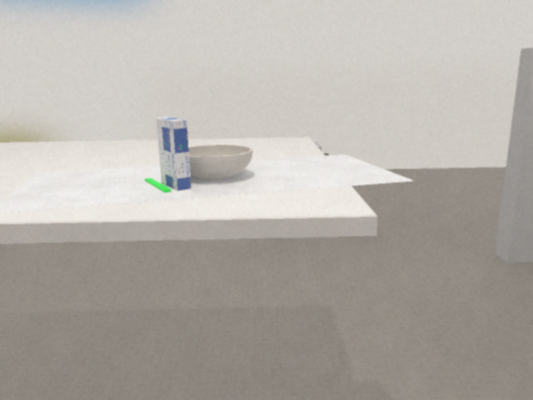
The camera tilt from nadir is 75 deg.
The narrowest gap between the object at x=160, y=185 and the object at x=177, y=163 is 0.6 cm.
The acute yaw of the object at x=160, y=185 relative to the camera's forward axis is 31 deg.
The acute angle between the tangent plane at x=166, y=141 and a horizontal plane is 90 deg.
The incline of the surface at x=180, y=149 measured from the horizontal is 89 deg.
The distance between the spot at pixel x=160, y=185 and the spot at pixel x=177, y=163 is 5.4 cm.
